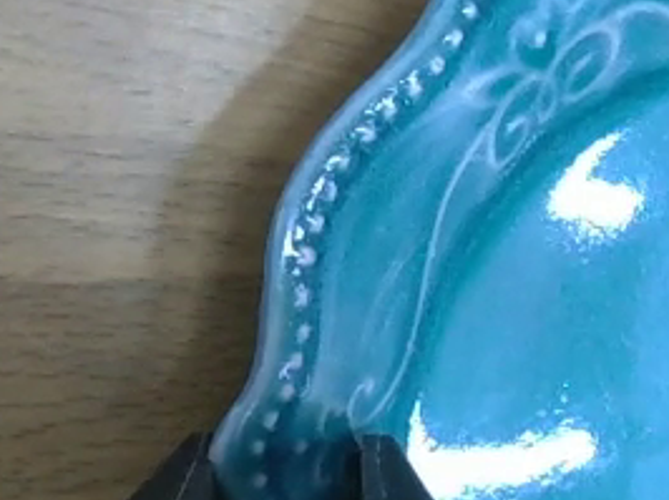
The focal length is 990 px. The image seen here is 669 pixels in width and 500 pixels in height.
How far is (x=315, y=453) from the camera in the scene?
13.5 centimetres

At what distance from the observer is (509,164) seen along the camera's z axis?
0.160 meters

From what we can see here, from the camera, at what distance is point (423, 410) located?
161mm

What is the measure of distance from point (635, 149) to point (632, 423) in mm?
51

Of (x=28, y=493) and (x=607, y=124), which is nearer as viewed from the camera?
(x=28, y=493)

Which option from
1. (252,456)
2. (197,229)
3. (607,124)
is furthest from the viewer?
(607,124)

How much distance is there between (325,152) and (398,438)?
0.049m

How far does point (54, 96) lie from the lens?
0.135m

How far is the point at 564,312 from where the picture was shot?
173 millimetres

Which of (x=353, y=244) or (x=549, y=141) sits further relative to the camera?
(x=549, y=141)

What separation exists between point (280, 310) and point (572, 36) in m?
0.064

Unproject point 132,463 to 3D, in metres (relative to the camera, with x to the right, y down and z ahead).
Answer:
(-0.031, 0.032, 0.147)

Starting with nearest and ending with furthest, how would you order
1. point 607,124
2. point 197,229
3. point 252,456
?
point 252,456, point 197,229, point 607,124

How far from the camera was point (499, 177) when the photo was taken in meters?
0.159

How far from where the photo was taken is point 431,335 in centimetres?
15.9

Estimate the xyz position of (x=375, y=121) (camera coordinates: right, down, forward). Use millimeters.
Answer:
(6, -17, 137)

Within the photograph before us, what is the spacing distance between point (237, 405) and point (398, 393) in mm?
32

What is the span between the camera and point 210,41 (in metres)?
0.144

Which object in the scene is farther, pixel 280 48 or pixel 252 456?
pixel 280 48

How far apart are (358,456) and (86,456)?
4.0 centimetres

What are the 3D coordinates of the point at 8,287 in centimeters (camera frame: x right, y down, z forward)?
(-4.5, 0.5, 13.5)

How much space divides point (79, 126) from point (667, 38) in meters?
0.098

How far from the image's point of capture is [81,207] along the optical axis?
0.138 metres
